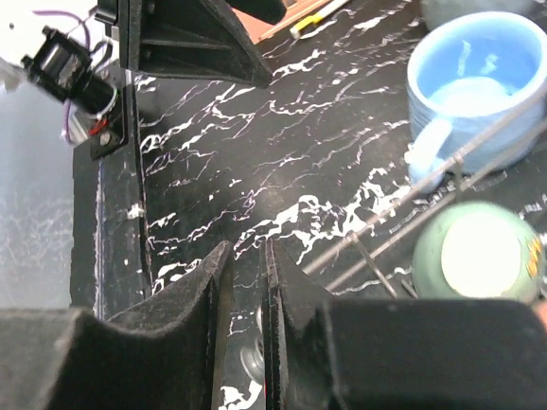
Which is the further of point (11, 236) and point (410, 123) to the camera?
point (11, 236)

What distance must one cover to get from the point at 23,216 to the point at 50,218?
0.077 m

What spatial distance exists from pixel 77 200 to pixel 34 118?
282mm

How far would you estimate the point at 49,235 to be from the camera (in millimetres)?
548

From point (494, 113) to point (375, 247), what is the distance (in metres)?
0.143

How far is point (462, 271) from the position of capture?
0.229m

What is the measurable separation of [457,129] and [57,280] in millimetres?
513

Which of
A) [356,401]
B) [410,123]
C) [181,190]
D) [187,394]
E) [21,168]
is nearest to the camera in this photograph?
[356,401]

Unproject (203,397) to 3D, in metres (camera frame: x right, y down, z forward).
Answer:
(-0.017, 0.048, 0.092)

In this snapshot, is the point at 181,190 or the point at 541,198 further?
the point at 181,190

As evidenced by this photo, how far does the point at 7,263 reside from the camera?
1.874 ft

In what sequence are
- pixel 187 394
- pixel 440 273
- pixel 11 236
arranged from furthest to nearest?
1. pixel 11 236
2. pixel 440 273
3. pixel 187 394

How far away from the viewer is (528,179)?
0.999 feet

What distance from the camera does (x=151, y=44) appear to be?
0.664 feet

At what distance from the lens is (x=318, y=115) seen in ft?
1.376

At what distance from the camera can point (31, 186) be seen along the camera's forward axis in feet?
2.041

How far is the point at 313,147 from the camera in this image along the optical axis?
405mm

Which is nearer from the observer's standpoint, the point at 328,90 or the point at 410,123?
the point at 410,123

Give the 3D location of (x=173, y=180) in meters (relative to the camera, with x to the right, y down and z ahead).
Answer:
(-0.129, -0.032, 0.477)

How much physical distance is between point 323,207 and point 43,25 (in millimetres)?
431

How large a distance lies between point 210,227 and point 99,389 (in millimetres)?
387

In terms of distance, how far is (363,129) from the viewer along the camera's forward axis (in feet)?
1.271

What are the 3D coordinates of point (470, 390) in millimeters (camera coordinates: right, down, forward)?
(16, 15, 30)
